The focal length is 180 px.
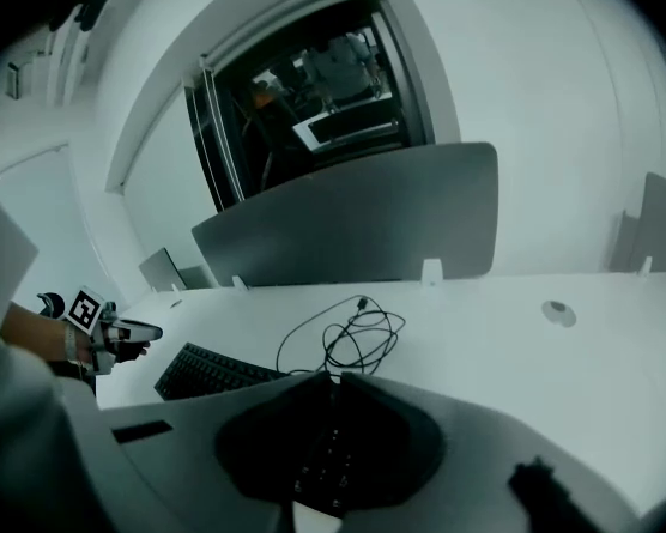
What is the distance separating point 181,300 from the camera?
68.6cm

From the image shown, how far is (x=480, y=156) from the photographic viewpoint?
8.36 inches

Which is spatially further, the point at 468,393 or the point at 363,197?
the point at 363,197

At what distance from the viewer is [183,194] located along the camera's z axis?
0.752m

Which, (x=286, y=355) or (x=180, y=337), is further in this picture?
(x=180, y=337)

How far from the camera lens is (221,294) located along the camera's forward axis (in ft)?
1.990

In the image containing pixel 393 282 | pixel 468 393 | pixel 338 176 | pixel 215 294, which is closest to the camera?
pixel 468 393

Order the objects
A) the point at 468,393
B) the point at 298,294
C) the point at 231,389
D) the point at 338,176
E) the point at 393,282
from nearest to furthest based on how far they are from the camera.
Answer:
the point at 468,393 < the point at 231,389 < the point at 338,176 < the point at 393,282 < the point at 298,294

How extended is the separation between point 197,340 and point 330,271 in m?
0.380

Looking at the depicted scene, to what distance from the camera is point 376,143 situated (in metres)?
1.137

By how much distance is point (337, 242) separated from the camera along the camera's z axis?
0.378 meters

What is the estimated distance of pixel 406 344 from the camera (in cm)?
23.7

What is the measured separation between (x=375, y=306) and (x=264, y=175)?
0.853 metres

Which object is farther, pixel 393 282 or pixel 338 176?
pixel 393 282

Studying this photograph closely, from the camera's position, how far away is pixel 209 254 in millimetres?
553

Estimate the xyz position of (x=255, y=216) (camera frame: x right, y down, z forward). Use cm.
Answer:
(-18.4, -12.2, 41.2)

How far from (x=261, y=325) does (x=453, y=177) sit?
460 millimetres

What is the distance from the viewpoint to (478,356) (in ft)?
0.596

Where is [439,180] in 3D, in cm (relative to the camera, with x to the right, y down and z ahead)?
(16.9, -14.2, 25.5)

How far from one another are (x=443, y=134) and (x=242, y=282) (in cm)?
70.5

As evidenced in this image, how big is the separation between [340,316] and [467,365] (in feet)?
0.732

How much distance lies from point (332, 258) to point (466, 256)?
27.3 cm

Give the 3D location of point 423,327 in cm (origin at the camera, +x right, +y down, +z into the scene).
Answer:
(14.2, 9.4, 25.6)
